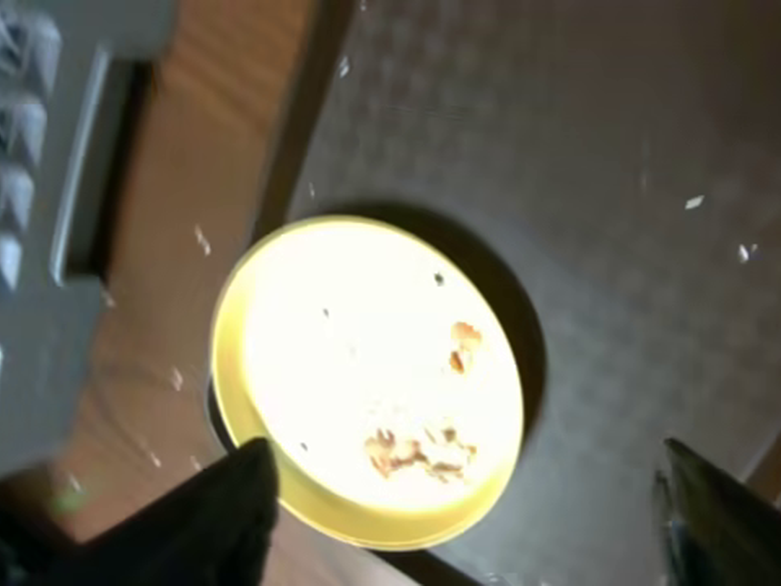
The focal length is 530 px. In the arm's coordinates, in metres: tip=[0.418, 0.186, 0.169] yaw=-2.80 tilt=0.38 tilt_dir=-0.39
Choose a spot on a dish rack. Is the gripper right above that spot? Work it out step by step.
Dish rack: pixel (46, 56)
Going straight down, the gripper lands at: (563, 302)
Offset right in the image ≈ -0.251 m
Offset up in the image ≈ 0.118 m
Image right, in the arm's axes = (cos(yaw), sin(yaw)) = (cos(-2.80), sin(-2.80)) = (-0.942, -0.335)
Image up, in the arm's axes = (-sin(yaw), cos(yaw)) = (0.335, -0.942)
Move = offset right × image right + offset up × image up = -0.251 × (-0.942, -0.335) + 0.118 × (0.335, -0.942) = (0.276, -0.027) m
Target = tip + move = (0.418, 0.186) + (0.276, -0.027) = (0.694, 0.159) m
Distance to move = √(0.276² + (-0.027)²) = 0.277 m
Lined up (within 0.02 m)? 0.277 ≥ 0.02, so no
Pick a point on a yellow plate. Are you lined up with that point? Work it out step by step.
Yellow plate: pixel (342, 271)
Going straight down, the gripper lands at: (563, 302)
Offset right in the image ≈ -0.119 m
Offset up in the image ≈ 0.011 m
Image right, in the arm's axes = (cos(yaw), sin(yaw)) = (cos(-2.80), sin(-2.80)) = (-0.942, -0.335)
Image up, in the arm's axes = (-sin(yaw), cos(yaw)) = (0.335, -0.942)
Move = offset right × image right + offset up × image up = -0.119 × (-0.942, -0.335) + 0.011 × (0.335, -0.942) = (0.116, 0.030) m
Target = tip + move = (0.418, 0.186) + (0.116, 0.030) = (0.534, 0.216) m
Distance to move = √(0.116² + 0.030²) = 0.120 m
Lined up (within 0.02 m)? 0.120 ≥ 0.02, so no
